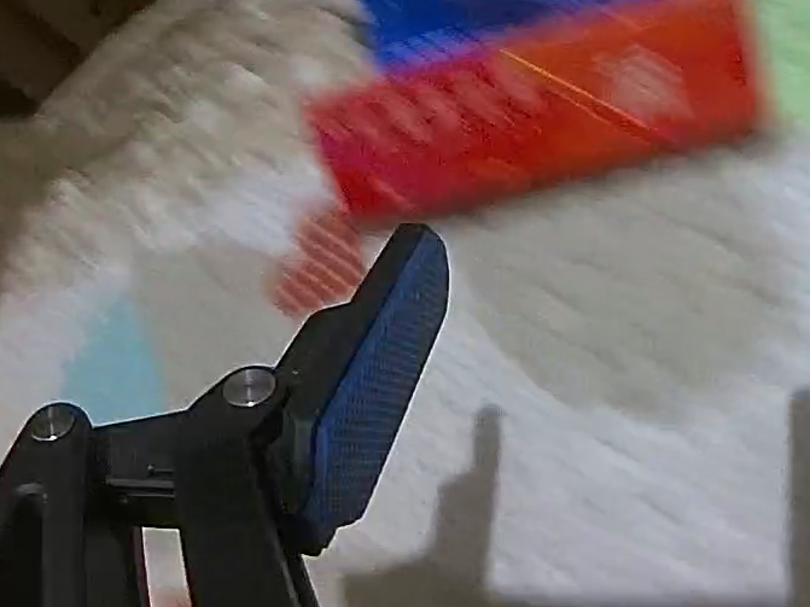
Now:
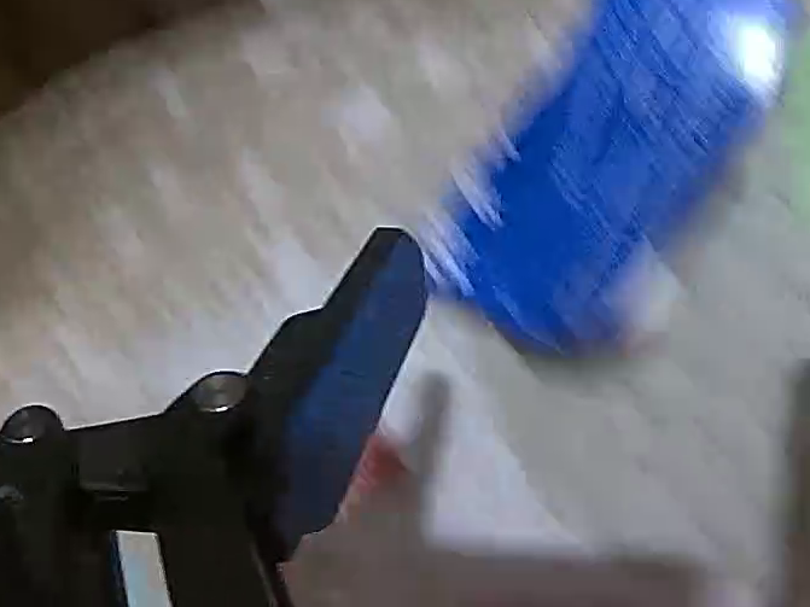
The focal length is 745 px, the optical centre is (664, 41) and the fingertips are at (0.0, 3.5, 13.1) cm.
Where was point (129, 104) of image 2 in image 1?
[221, 18]
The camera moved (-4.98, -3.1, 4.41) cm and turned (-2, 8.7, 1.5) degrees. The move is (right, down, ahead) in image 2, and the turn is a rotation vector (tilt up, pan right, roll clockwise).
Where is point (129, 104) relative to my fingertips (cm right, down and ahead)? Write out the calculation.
Match in image 1: (221, 18)
Lens distortion: too large to triangulate
Estimated depth ≈ 17.7 cm
Right of the camera ≈ -15.7 cm
Down from the camera ≈ 1.8 cm
Offset = (right, down, depth) − fingertips = (-15.7, 1.8, 17.7) − (0.0, 3.5, 13.1) = (-15.7, -1.7, 4.6) cm
Would the fingertips close on that exact spot? no
